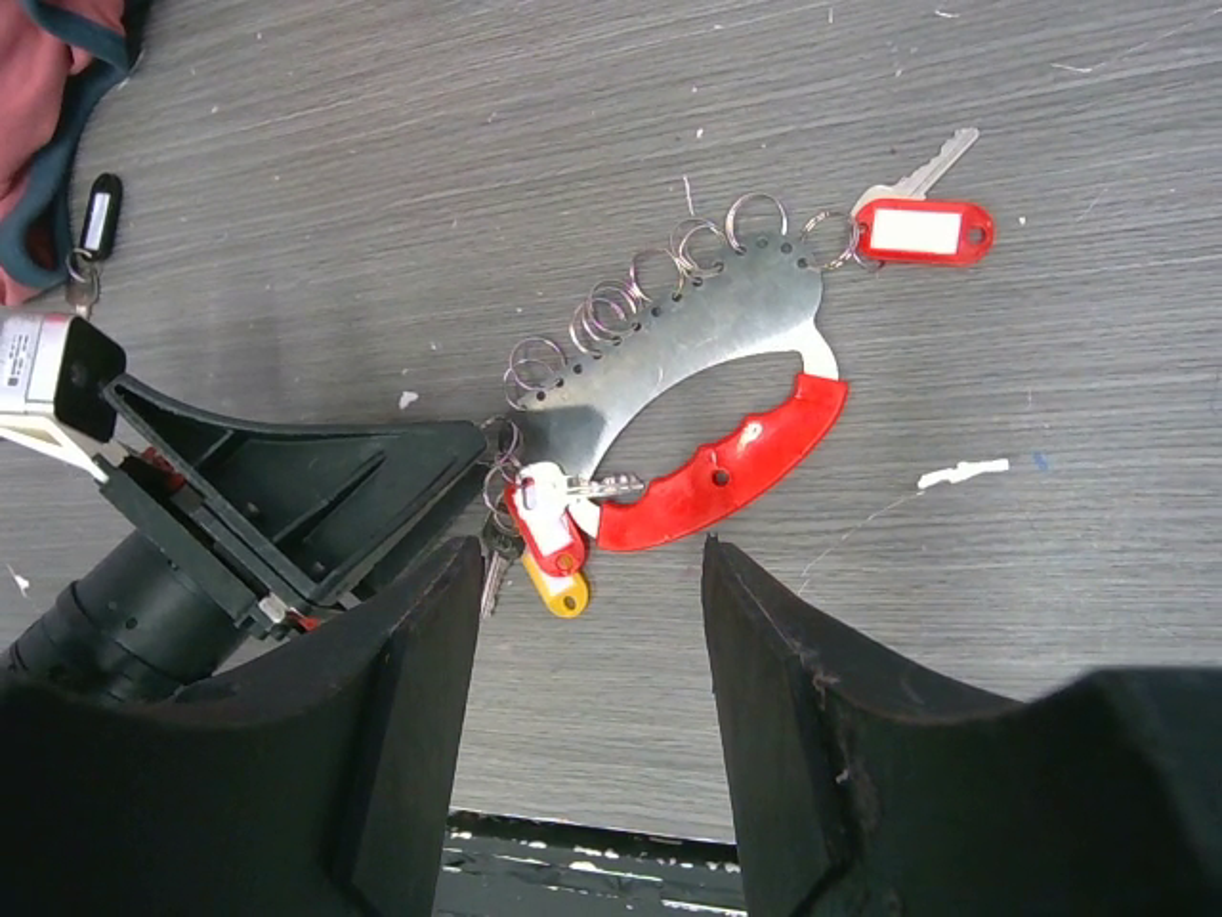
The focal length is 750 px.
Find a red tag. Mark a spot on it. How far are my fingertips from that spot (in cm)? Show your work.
Where the fingertips would meet: at (589, 557), depth ≈ 14.9 cm
Red tag: at (902, 230), depth ≈ 27.2 cm
Forward = object depth − fingertip depth = 27.2 − 14.9 = 12.3 cm
Right of the fingertips ≈ 11.2 cm
Down from the fingertips ≈ -10.4 cm
Straight-line distance = √(forward² + right² + down²) = √(12.3² + 11.2² + (-10.4)²) = 19.6 cm
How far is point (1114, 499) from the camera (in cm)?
25.8
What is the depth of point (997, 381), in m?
0.268
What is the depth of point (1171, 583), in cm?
25.4
